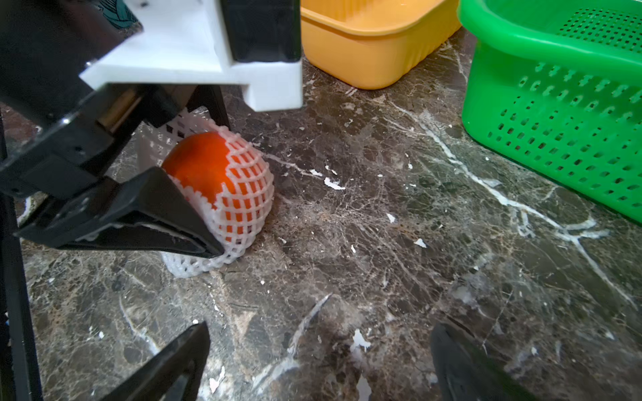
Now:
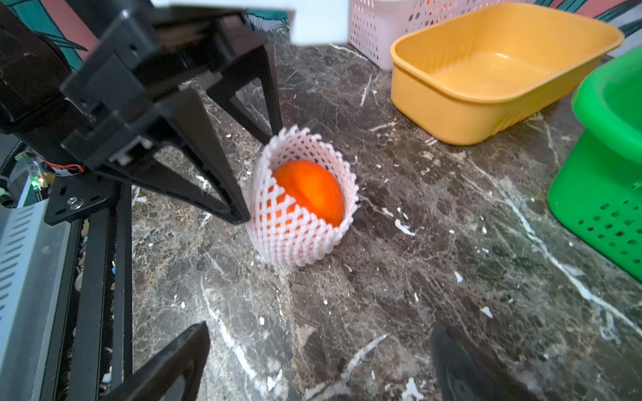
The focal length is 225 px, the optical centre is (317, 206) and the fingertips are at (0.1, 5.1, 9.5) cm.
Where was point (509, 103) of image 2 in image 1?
[411, 31]
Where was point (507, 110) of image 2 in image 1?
[412, 40]
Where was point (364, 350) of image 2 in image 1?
[308, 317]
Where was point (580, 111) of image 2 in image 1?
[465, 18]
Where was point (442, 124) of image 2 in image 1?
[357, 69]
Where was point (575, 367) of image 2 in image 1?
[501, 269]
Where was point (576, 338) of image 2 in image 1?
[499, 243]
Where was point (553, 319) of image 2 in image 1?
[478, 232]
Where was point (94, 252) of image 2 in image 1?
out of view
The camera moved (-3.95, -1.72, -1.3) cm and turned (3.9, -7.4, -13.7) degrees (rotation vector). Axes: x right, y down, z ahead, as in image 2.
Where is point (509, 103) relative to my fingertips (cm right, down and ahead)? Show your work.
Same point in image 1: (411, 31)
Lens distortion: small, but non-square pixels can throw off triangulation
Estimated depth ≈ 21.5 cm
Right of the camera ≈ 18.4 cm
Down from the camera ≈ -9.2 cm
Offset = (right, down, depth) − fingertips = (18.4, -9.2, 21.5) − (0.1, 5.1, 9.5) = (18.3, -14.3, 12.0) cm
Is that point where the fingertips would close? no
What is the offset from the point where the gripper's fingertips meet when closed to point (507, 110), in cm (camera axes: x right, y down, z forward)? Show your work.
Same point in image 1: (412, 40)
Lens distortion: small, but non-square pixels can throw off triangulation
Estimated depth ≈ 22.4 cm
Right of the camera ≈ 18.9 cm
Down from the camera ≈ -8.9 cm
Offset = (right, down, depth) − fingertips = (18.9, -8.9, 22.4) − (0.1, 5.1, 9.5) = (18.8, -14.0, 12.9) cm
Is that point where the fingertips would close? no
